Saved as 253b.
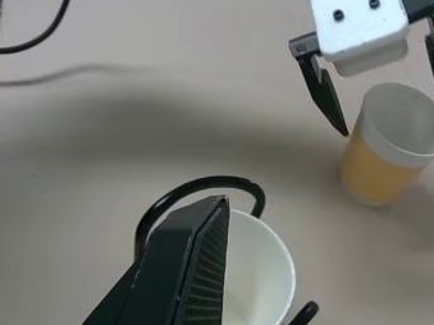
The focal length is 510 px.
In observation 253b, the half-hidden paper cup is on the right.
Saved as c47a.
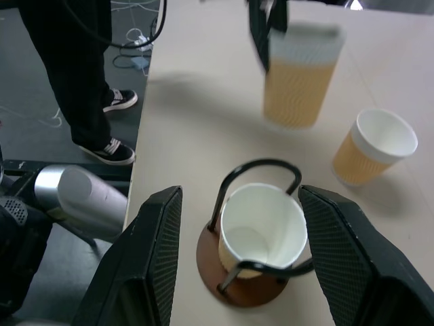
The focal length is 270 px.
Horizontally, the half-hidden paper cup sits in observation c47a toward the right.
